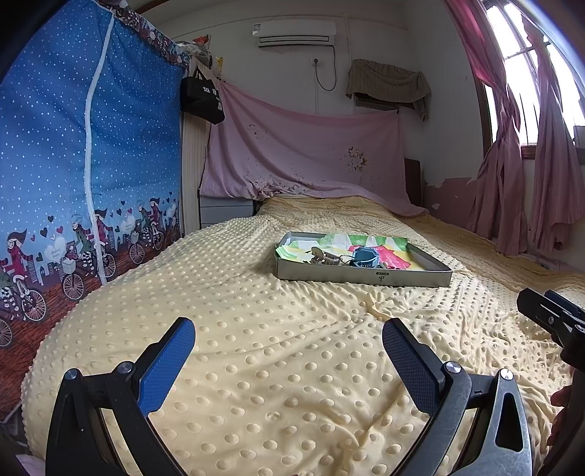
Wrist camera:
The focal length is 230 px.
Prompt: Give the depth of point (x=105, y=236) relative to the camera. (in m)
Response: 0.638 m

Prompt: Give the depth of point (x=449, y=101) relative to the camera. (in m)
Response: 1.128 m

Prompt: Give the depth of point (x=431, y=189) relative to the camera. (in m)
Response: 1.661 m

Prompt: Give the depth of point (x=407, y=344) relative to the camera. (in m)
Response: 0.077 m

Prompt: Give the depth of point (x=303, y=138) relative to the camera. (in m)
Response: 1.759 m

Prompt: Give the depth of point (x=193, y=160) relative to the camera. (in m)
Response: 1.440 m

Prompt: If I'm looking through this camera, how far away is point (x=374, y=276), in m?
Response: 0.367 m

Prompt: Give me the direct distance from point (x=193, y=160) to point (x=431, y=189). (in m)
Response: 1.985 m

